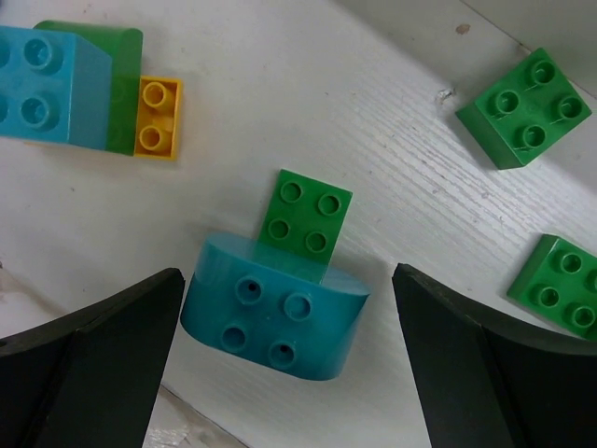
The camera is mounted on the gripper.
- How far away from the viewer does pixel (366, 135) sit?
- 15.6 centimeters.
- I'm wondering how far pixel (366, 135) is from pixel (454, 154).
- 3.8 centimeters.
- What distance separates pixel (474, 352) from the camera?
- 8.1 centimeters.
